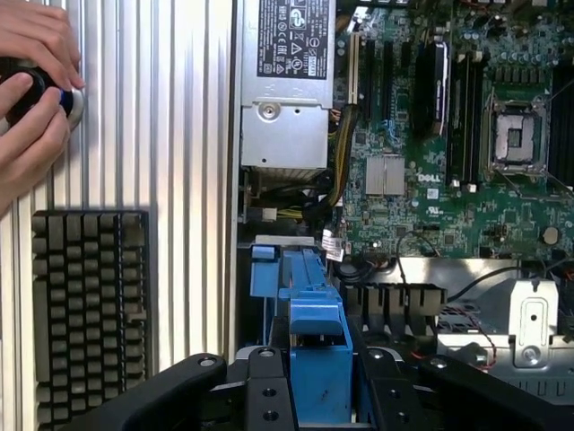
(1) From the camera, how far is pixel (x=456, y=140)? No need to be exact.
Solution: approx. 394 mm
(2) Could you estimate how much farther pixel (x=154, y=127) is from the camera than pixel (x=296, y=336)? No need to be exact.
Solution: approx. 298 mm
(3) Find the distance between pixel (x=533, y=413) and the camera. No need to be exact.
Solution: approx. 78 mm
